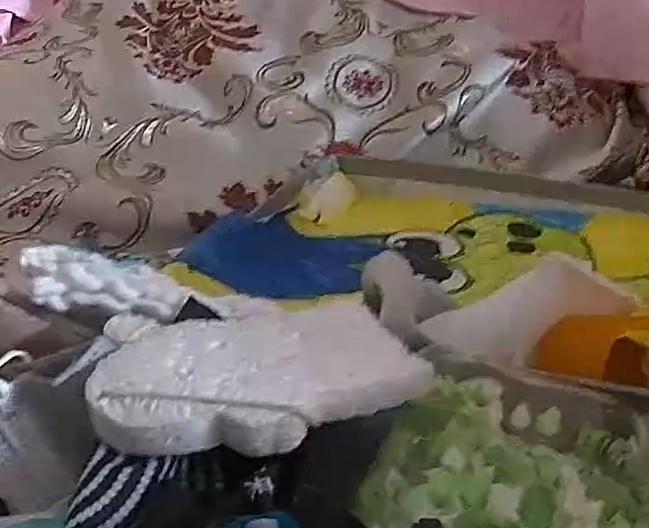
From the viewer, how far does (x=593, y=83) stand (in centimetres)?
68.1

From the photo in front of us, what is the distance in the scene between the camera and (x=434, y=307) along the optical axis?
1.086 ft

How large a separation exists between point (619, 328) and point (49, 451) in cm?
23.4

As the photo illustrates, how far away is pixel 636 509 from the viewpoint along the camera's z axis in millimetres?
203

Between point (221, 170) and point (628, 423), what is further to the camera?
point (221, 170)

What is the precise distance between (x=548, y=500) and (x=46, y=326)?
0.171 metres

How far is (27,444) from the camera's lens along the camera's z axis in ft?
0.668

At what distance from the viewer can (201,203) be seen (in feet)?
1.722

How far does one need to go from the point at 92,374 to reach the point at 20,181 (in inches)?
15.25

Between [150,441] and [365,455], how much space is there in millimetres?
56

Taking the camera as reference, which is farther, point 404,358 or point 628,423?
point 628,423

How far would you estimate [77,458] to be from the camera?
7.99 inches

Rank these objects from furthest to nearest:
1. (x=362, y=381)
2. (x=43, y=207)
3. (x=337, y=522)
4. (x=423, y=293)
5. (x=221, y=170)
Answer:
(x=221, y=170) → (x=43, y=207) → (x=423, y=293) → (x=362, y=381) → (x=337, y=522)

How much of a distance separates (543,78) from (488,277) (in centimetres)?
28.9

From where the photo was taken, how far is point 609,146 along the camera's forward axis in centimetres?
61.3

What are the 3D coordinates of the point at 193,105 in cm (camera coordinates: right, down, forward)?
(-11.1, -13.7, 61.3)

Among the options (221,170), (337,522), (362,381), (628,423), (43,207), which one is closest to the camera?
(337,522)

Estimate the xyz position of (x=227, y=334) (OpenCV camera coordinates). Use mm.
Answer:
(-30, 21, 222)

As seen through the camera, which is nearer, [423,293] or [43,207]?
[423,293]

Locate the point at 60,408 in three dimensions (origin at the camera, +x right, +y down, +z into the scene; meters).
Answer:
(-0.079, 0.042, 0.206)

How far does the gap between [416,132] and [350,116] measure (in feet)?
0.188

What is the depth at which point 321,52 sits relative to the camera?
66.5cm

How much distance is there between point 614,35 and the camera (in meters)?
0.686
